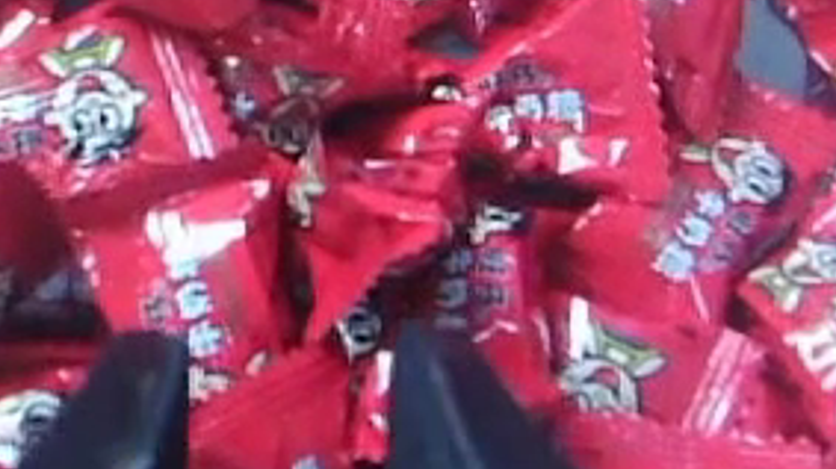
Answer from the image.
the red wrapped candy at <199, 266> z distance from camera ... 17.8cm
